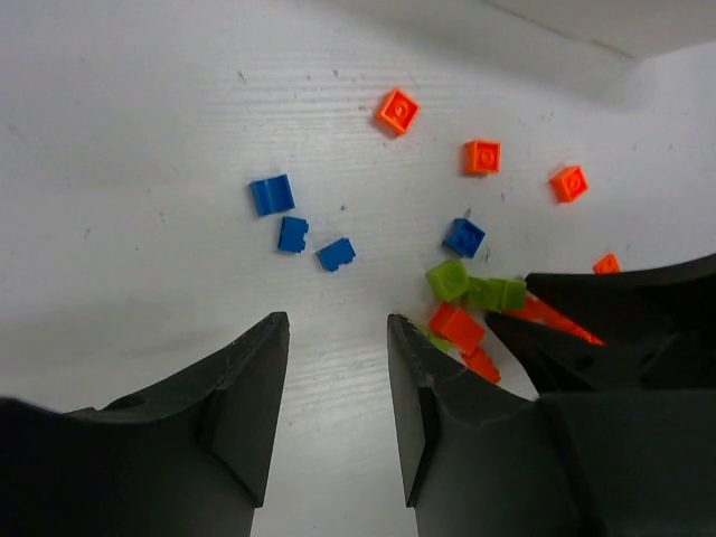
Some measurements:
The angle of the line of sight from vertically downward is 20°.
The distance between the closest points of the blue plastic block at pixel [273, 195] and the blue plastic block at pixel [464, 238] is 0.081 m.
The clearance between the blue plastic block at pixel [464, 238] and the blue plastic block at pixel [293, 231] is 0.073 m.
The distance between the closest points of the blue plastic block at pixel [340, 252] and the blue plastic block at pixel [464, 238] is 0.051 m.
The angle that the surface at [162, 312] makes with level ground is 0°.
